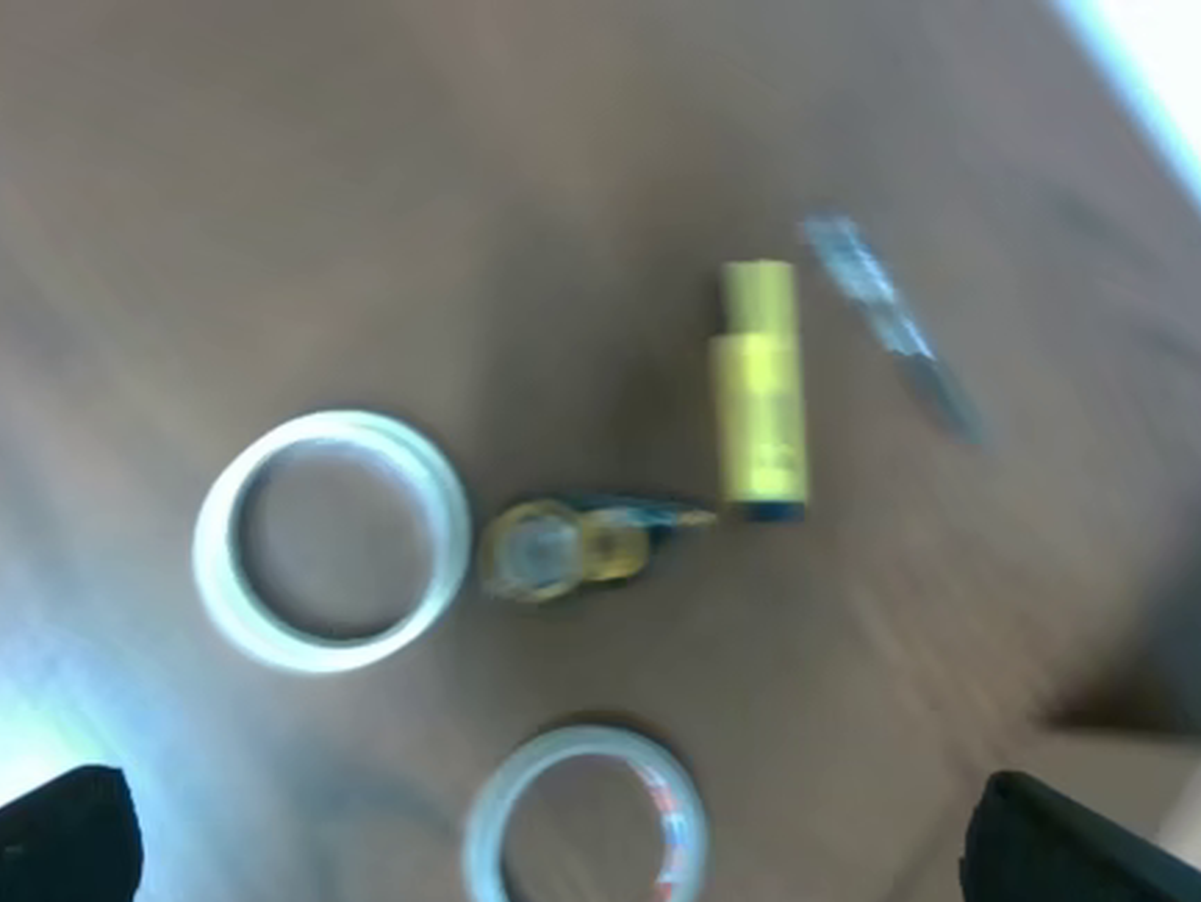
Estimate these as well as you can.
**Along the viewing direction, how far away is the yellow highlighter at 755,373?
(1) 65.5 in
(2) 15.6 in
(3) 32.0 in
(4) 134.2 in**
(2)

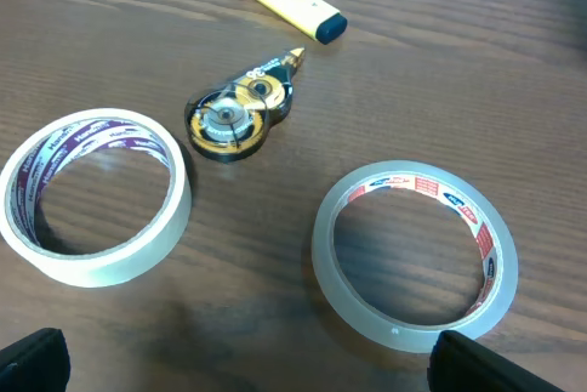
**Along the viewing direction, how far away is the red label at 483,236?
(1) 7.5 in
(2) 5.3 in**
(1)

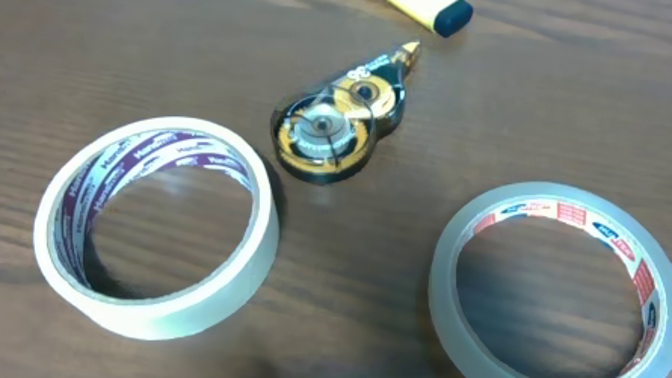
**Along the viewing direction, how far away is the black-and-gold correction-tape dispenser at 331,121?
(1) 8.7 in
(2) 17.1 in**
(1)

